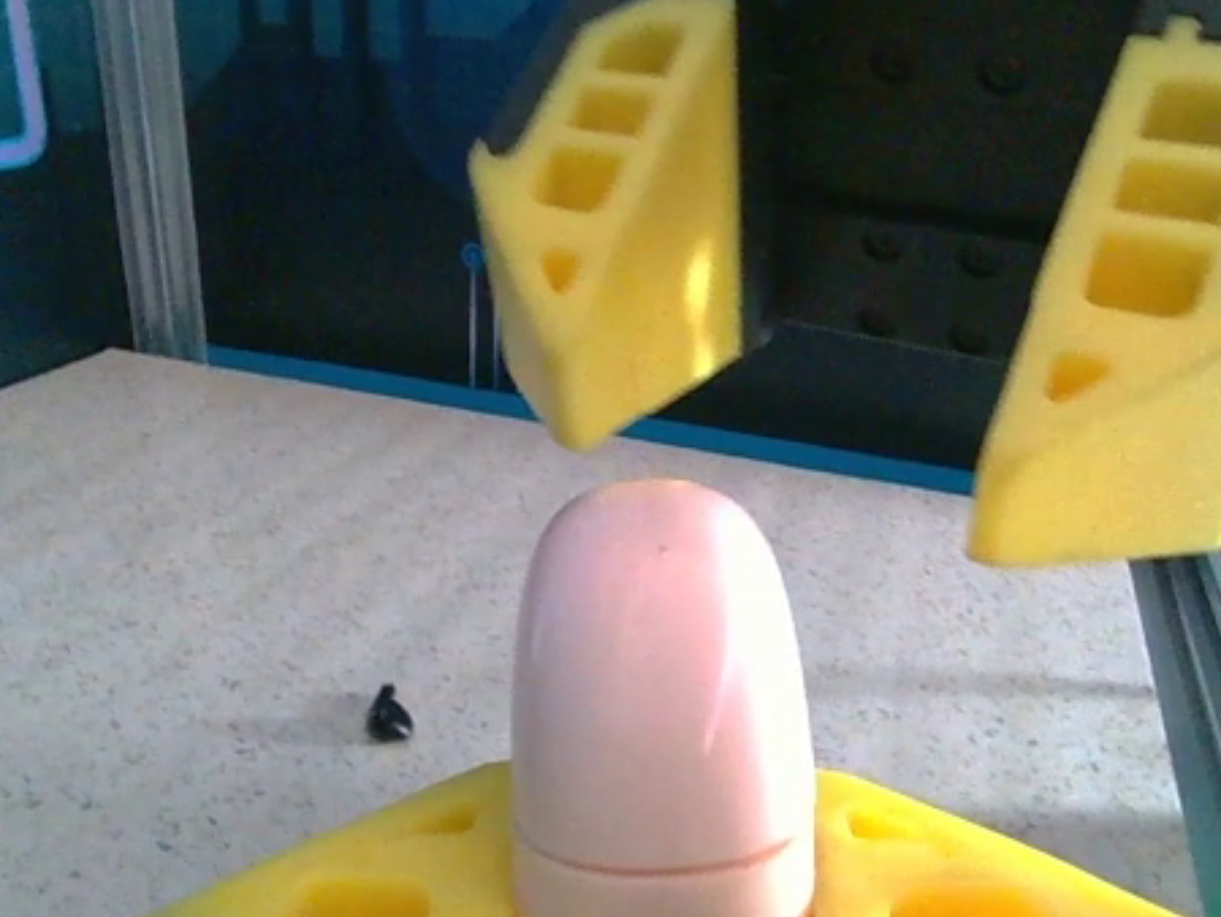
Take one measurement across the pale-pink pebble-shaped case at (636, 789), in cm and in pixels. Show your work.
Physical span ≈ 1.9 cm
Edges: (514, 789), (812, 789)
Apparent span = 812 - 514 = 298 px
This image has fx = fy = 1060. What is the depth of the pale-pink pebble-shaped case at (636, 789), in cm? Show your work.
Distance from the camera = focal length * physical span / apparent span = 1060 * 1.9 / 298 = 6.8 cm
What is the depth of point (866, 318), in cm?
18.5
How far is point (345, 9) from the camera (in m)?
0.70
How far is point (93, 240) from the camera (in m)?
0.75
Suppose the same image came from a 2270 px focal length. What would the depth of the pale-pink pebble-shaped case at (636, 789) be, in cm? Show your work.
Distance from the camera = focal length * physical span / apparent span = 2270 * 1.9 / 298 = 14.5 cm
